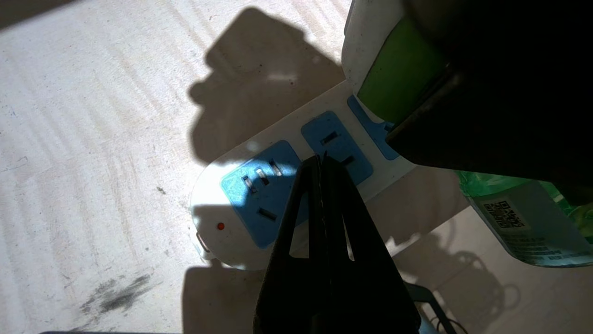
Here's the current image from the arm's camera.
Distance of the white power strip @ [218, 204] from the lens? -> 12.7 cm.
Depth of the spot at [199, 189] from the viewer? -> 12.8 cm.
Depth estimate for the spot at [104, 123], please. -> 15.8 cm.
Note to self: check how much farther the spot at [220, 270] is from the camera than the spot at [343, 114]. -> 2.3 cm.
How far into the scene is the spot at [224, 42], counting from the camera? -> 16.7 cm.
